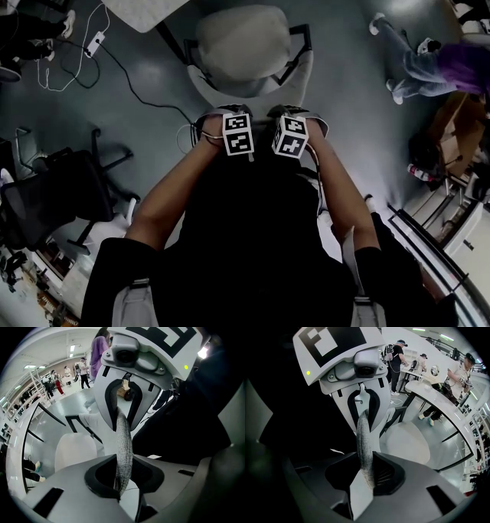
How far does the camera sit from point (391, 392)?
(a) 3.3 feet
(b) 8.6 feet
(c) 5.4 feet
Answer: (c) 5.4 feet
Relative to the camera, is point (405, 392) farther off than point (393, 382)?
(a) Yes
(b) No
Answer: (a) Yes
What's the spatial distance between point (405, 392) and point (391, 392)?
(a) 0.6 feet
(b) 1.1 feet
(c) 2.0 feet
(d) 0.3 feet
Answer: (c) 2.0 feet
